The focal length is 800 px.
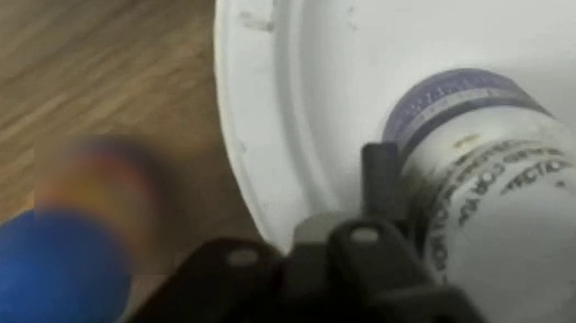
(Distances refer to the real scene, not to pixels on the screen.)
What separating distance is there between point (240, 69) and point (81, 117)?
0.053 metres

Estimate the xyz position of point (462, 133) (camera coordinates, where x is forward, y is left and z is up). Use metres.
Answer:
(0.157, -0.034, 0.006)

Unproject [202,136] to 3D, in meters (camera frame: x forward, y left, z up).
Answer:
(0.227, 0.023, 0.007)

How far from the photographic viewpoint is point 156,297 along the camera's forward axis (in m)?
0.113

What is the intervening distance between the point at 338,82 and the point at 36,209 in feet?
0.270

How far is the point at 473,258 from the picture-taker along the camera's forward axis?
0.143 meters

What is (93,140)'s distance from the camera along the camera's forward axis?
22.8cm

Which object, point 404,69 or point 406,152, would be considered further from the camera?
point 404,69

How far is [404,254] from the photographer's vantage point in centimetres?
12.1

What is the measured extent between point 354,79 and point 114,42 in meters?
0.065

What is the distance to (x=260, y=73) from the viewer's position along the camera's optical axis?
200mm

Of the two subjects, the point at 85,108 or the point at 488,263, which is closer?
the point at 488,263

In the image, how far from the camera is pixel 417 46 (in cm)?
21.6

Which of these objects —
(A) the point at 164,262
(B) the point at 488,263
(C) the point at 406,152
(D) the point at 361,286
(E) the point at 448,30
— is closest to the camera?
(D) the point at 361,286

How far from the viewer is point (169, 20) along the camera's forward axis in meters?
0.217

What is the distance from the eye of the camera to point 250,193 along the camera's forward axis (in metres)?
0.210

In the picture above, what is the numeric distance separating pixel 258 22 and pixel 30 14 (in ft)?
0.214

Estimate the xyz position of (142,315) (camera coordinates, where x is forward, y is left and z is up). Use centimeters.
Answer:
(10.9, 1.9, -2.0)

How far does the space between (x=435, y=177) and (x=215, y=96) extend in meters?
0.089

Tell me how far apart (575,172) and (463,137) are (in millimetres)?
23

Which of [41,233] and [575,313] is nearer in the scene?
[575,313]

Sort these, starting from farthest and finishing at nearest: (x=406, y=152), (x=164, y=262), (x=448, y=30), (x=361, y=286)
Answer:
(x=164, y=262) > (x=448, y=30) > (x=406, y=152) > (x=361, y=286)

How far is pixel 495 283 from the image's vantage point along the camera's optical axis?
0.144m
